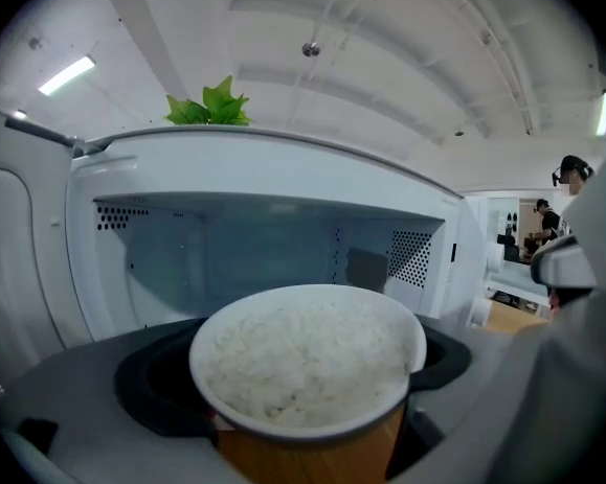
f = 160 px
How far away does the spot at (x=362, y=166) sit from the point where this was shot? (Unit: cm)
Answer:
9.0 centimetres
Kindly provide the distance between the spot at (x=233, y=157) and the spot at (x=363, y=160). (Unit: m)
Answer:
0.076 metres
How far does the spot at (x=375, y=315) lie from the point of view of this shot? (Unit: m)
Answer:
0.085 metres
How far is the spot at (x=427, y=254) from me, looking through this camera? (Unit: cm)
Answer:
15.2 centimetres
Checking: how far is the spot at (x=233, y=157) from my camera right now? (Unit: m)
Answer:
0.069 metres
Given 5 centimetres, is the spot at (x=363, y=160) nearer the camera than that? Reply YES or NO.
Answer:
NO
